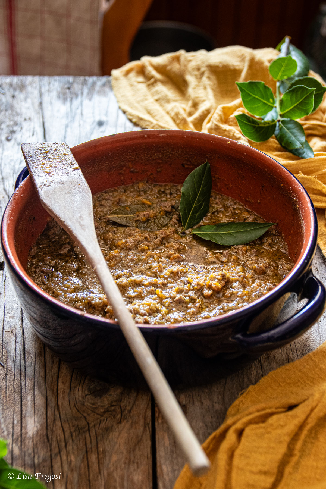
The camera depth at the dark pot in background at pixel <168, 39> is 130 centimetres.
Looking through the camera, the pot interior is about 60 centimetres away.
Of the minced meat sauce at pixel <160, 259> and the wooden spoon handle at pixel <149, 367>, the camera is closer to the wooden spoon handle.
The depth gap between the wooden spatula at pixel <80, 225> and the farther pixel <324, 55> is 77 centimetres.
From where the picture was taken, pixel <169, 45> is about 131 centimetres away.
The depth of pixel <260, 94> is 64 centimetres.
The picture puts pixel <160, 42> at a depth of 131 centimetres.
